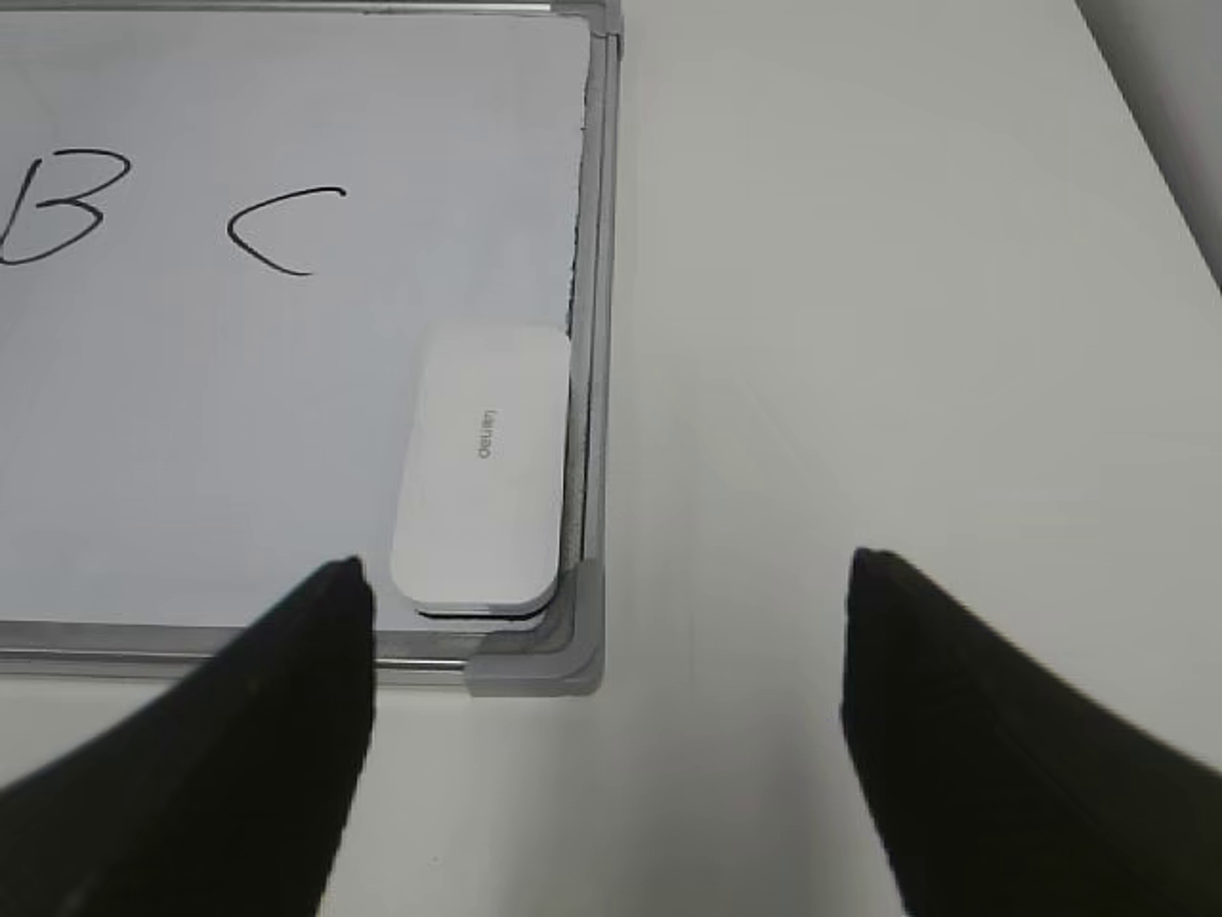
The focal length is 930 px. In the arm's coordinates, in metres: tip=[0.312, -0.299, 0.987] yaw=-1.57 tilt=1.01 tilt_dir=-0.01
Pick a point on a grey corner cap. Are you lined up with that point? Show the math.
Grey corner cap: pixel (562, 663)
Spot straight below the gripper: (583, 871)
Offset right in the picture ~ -0.007 m
Offset up in the picture ~ 0.065 m
Picture right, in the arm's axes = (cos(yaw), sin(yaw)) = (cos(-1.57), sin(-1.57)) = (0.001, -1.000)
Picture up, in the arm's axes = (-sin(yaw), cos(yaw)) = (1.000, 0.001)
Move = offset right * picture right + offset up * picture up = -0.007 * (0.001, -1.000) + 0.065 * (1.000, 0.001) = (0.065, 0.007) m
Goal = tip + move = (0.312, -0.299) + (0.065, 0.007) = (0.377, -0.292) m
Length of the move = sqrt(0.065**2 + 0.007**2) = 0.065 m
Lined up (within 0.02 m)? 0.065 >= 0.02, so no
